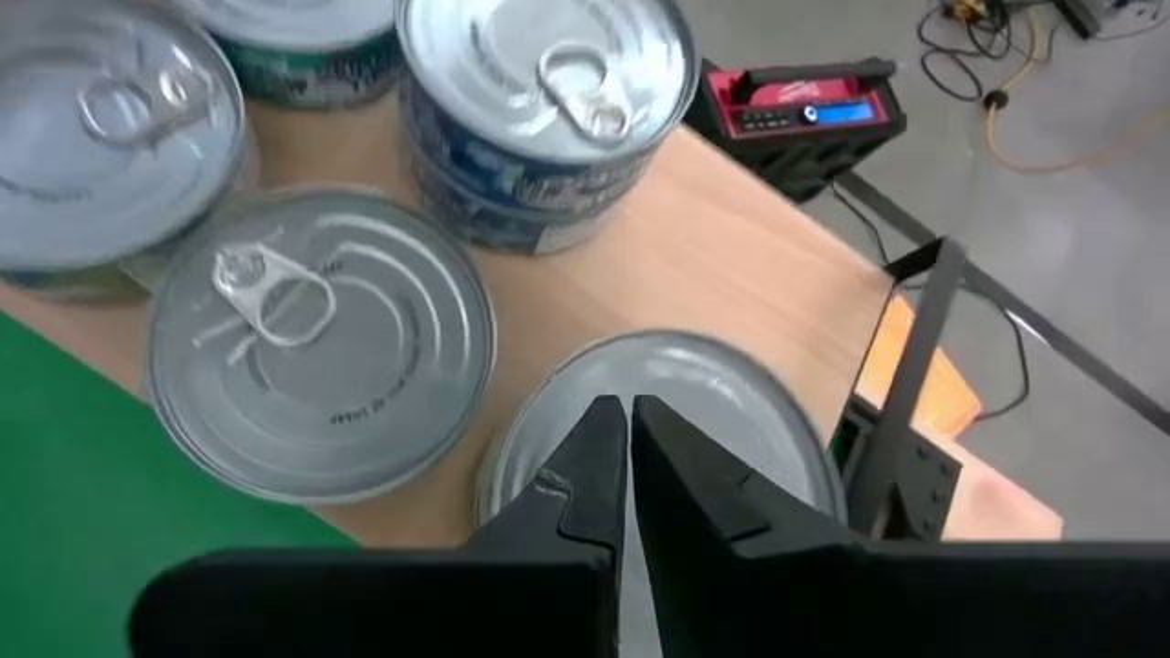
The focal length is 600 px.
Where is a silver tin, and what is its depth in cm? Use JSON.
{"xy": [322, 355], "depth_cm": 15.2}
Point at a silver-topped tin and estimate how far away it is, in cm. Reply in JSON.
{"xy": [123, 127], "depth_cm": 15.4}
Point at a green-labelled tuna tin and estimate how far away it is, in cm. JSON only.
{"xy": [315, 53], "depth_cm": 17.8}
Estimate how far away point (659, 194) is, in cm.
23.3
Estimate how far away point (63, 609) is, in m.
0.262
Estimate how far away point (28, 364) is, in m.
0.284
